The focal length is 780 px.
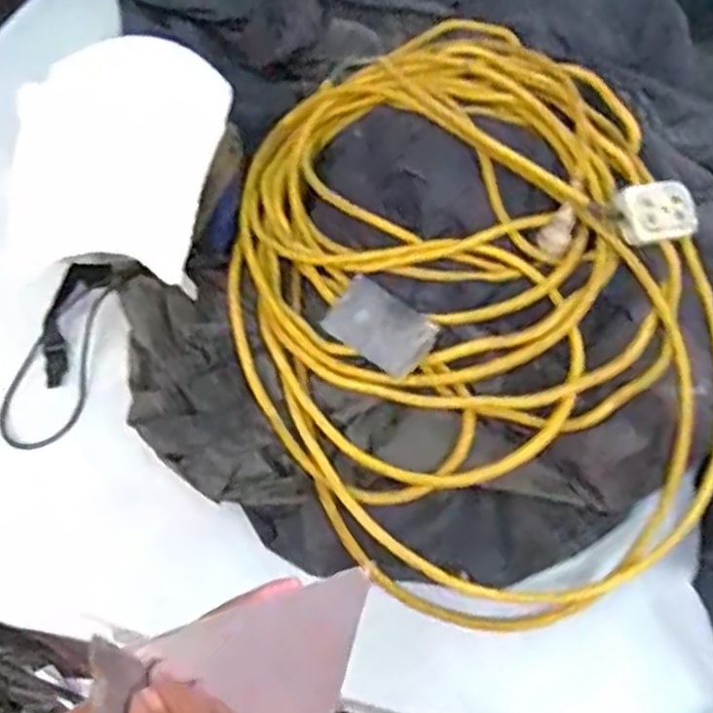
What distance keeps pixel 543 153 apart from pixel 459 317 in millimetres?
252

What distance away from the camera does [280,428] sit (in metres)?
0.81

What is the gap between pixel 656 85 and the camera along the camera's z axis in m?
1.04

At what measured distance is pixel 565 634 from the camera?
0.81 meters

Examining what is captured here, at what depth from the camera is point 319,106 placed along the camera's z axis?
934mm

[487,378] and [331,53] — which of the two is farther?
[331,53]

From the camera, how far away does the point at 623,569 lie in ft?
2.48

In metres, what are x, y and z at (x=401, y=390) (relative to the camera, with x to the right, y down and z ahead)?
(0.044, 0.033, 0.763)

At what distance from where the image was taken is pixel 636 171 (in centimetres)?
85.4

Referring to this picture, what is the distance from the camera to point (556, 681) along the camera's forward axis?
803 millimetres

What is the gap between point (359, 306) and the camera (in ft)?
2.68

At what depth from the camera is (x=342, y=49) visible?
1003 millimetres

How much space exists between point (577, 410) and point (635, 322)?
0.11 m

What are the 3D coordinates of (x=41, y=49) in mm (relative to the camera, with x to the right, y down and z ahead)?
(-522, -509, 1263)

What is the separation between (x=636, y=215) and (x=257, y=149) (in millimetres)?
454

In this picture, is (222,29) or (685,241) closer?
(685,241)

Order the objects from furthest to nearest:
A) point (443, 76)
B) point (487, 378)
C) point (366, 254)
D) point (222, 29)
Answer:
point (222, 29) → point (443, 76) → point (366, 254) → point (487, 378)

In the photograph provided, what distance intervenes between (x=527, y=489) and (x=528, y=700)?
23.0 cm

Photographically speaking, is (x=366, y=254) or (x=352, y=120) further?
(x=352, y=120)

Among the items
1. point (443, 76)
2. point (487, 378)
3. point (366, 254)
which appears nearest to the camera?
point (487, 378)

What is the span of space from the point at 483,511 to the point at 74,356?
48.6cm

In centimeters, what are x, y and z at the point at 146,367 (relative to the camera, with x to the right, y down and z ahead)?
(-22.4, 1.2, 82.1)

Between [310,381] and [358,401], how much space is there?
0.200ft
